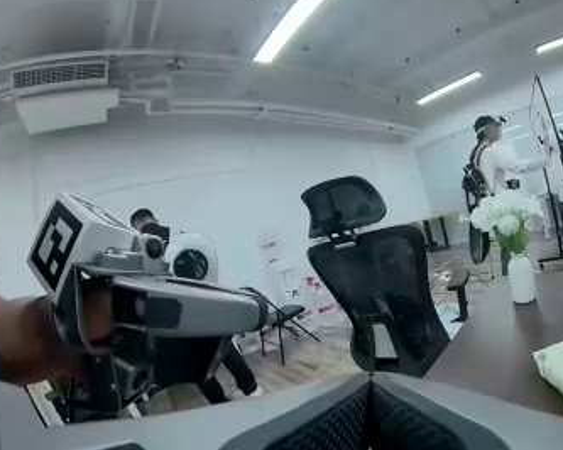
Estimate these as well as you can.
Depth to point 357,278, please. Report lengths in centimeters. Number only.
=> 95.5
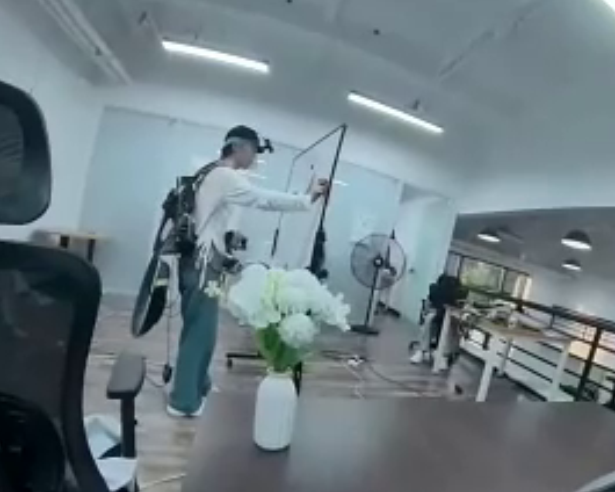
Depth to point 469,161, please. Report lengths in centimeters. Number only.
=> 533.2
